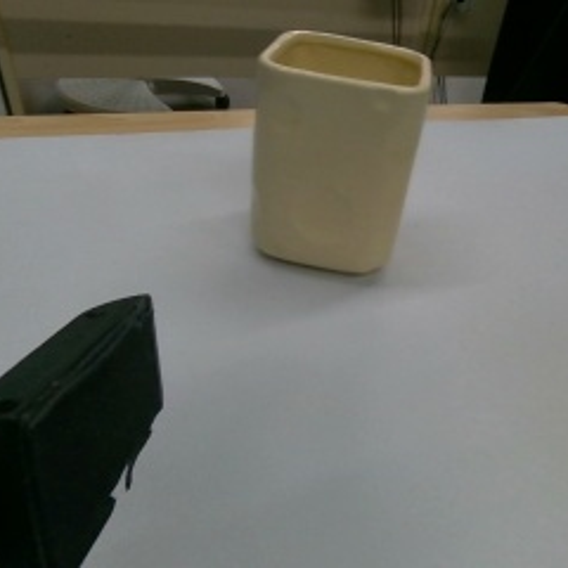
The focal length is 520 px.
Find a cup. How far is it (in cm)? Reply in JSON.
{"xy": [341, 86], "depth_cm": 23.0}
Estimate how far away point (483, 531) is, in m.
0.188
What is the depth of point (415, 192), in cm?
39.1
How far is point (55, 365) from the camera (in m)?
0.068
